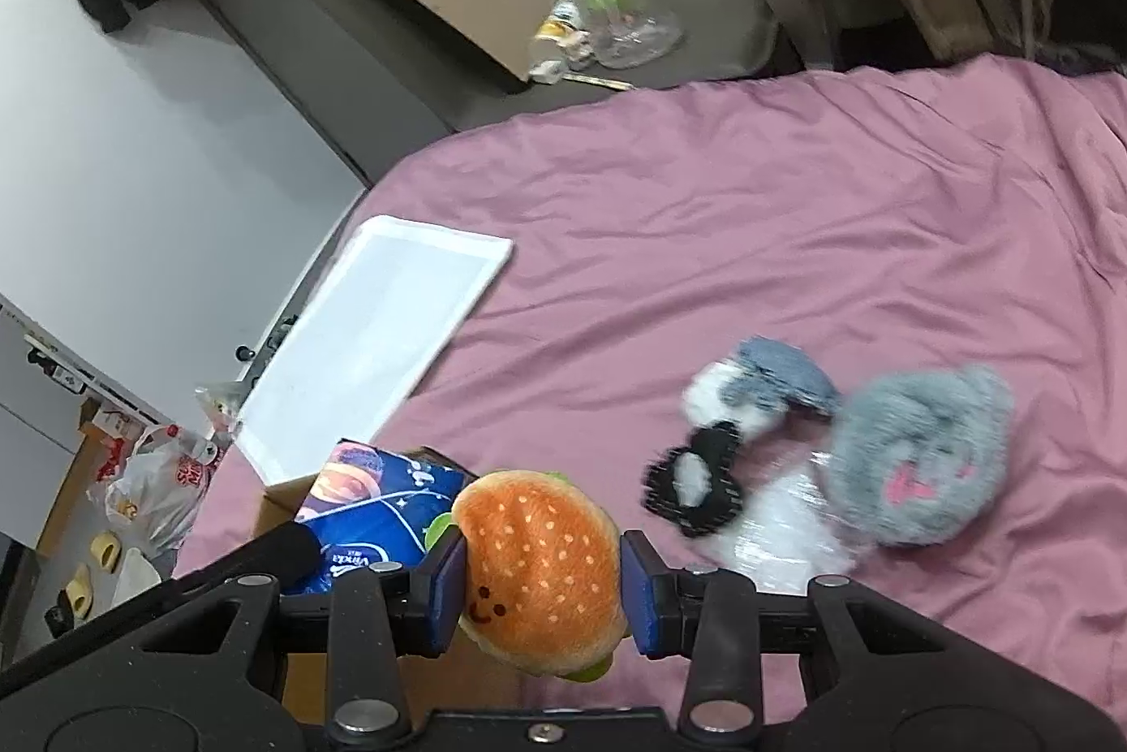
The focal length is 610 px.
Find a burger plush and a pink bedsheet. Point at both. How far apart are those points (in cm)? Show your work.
Burger plush: pixel (544, 609), depth ≈ 12.3 cm
Pink bedsheet: pixel (873, 220), depth ≈ 33.1 cm
Difference across the image ≈ 25.9 cm
Depth difference = 33.1 - 12.3 = 20.8 cm
Distance = sqrt(difference across the image^2 + depth difference^2) = sqrt(25.9^2 + 20.8^2) = 33.2 cm
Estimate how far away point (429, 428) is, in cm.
44.6
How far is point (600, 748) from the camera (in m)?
0.053
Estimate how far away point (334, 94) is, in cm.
144.1
